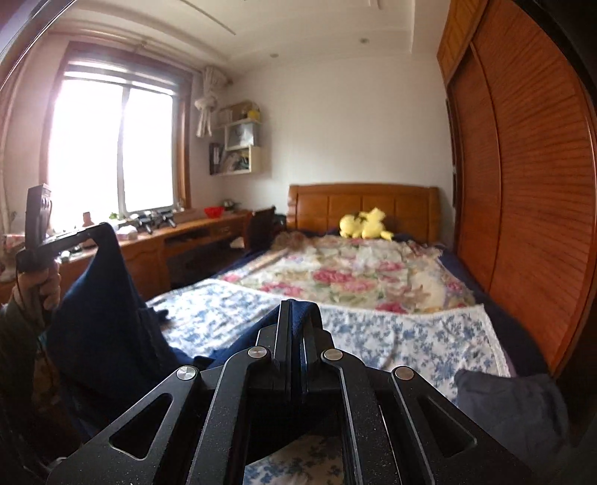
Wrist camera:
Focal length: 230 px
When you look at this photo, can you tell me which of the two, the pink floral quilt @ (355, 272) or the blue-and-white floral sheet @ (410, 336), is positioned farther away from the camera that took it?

the pink floral quilt

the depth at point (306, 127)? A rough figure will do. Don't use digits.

two hundred eleven centimetres

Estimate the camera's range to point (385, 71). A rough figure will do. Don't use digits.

one hundred sixty-five centimetres

